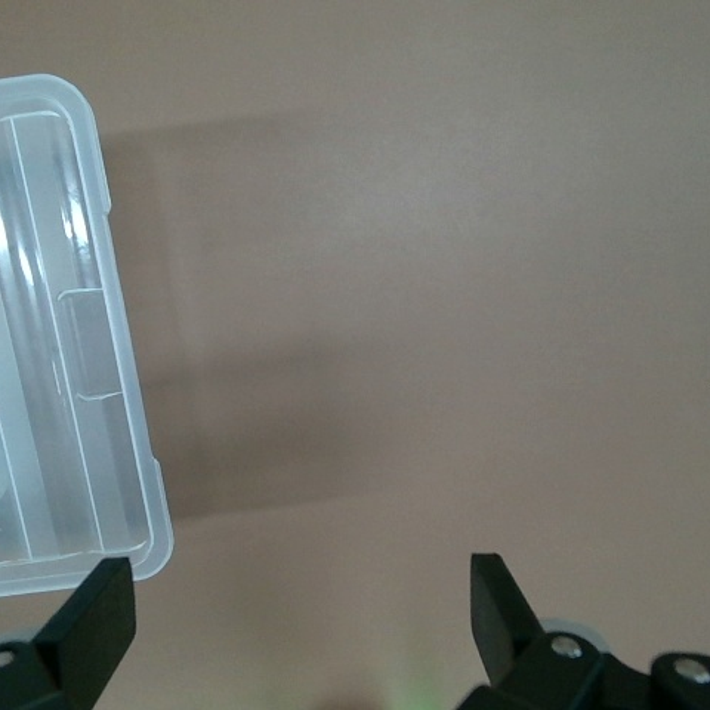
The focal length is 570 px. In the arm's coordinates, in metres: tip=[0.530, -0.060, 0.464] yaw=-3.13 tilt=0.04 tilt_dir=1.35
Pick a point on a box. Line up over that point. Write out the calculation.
Box: at (14, 472)
Going straight down, the gripper lands at: (330, 347)
Gap right in the picture ≈ -0.256 m
Gap up in the picture ≈ -0.075 m
Picture right, in the arm's axes = (cos(yaw), sin(yaw)) = (cos(-3.13), sin(-3.13)) = (-1.000, -0.012)
Picture up, in the arm's axes = (-sin(yaw), cos(yaw)) = (0.012, -1.000)
Move = gap right * picture right + gap up * picture up = -0.256 * (-1.000, -0.012) + (-0.075) * (0.012, -1.000) = (0.255, 0.078) m
Goal = tip + move = (0.530, -0.060) + (0.255, 0.078) = (0.785, 0.018) m
Length of the move = sqrt(0.255^2 + 0.078^2) = 0.267 m
Already lined up (within 0.02 m)? 0.267 >= 0.02, so no
